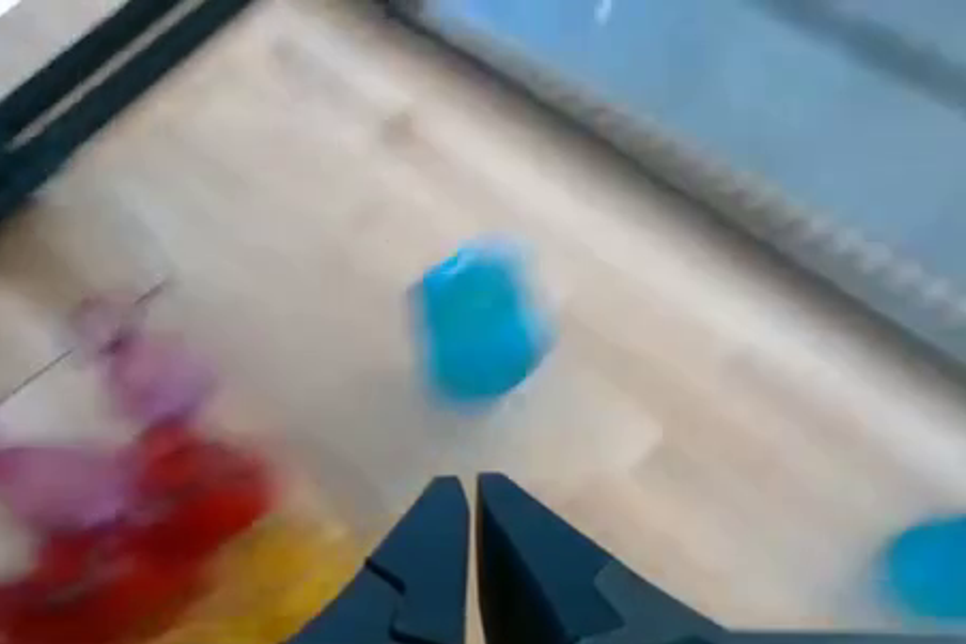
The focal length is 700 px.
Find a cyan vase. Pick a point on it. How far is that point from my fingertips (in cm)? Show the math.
Where the fingertips would meet: pixel (469, 505), depth ≈ 10.9 cm
Cyan vase: pixel (479, 322), depth ≈ 38.5 cm
Forward = object depth − fingertip depth = 38.5 − 10.9 = 27.6 cm
Right of the fingertips ≈ 3.2 cm
Down from the fingertips ≈ -5.4 cm
Straight-line distance = √(forward² + right² + down²) = √(27.6² + 3.2² + (-5.4)²) = 28.3 cm
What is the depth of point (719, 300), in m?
0.498
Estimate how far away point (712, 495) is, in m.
0.451
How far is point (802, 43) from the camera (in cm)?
164.9
